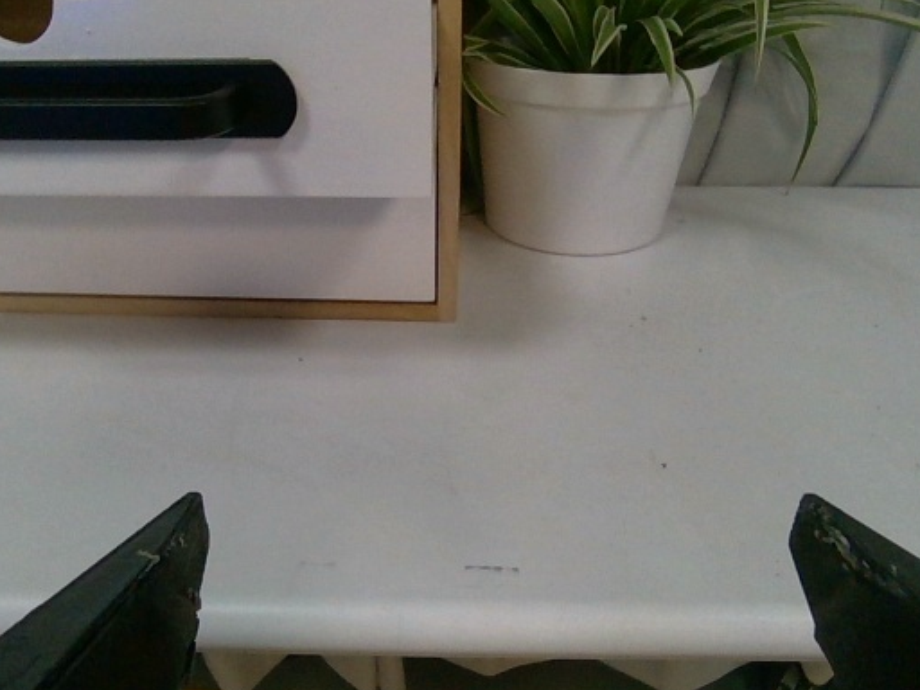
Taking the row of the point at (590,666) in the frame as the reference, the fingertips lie above it.
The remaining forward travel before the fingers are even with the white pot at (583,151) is 40.4 centimetres.
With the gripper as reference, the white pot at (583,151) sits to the right.
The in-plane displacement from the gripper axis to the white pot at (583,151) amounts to 9.5 centimetres right and 5.5 centimetres down.
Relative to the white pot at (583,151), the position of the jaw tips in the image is lower.
